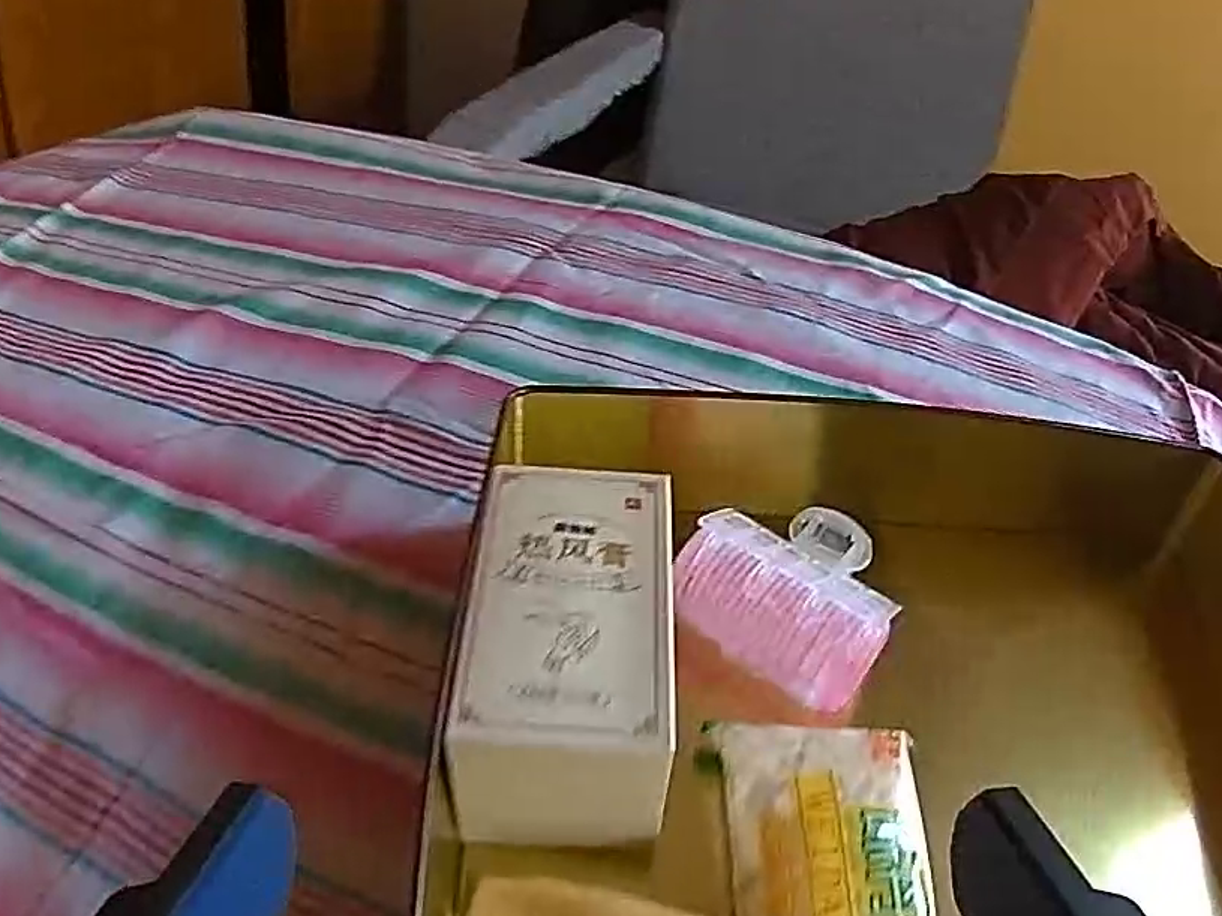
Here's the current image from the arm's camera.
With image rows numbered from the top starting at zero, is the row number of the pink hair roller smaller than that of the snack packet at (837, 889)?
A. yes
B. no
A
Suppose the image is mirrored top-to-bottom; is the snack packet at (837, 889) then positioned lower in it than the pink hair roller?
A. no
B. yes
A
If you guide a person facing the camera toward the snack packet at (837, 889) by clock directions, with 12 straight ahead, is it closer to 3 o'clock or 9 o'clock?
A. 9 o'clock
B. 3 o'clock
A
